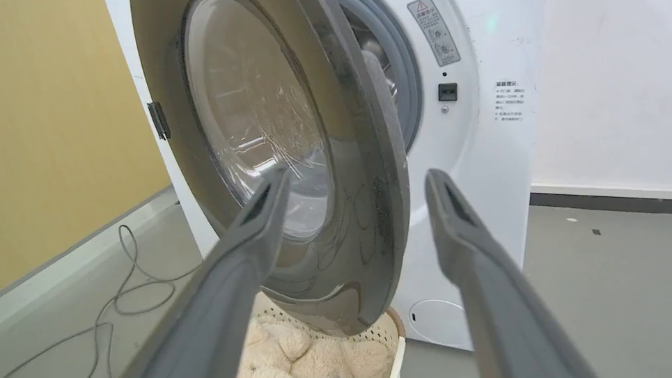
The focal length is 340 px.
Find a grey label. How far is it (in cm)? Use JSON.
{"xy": [422, 7], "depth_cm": 39.1}
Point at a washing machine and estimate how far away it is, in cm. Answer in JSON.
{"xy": [329, 33], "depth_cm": 19.4}
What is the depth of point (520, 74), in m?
0.371
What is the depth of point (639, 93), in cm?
76.6
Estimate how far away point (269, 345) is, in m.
0.530
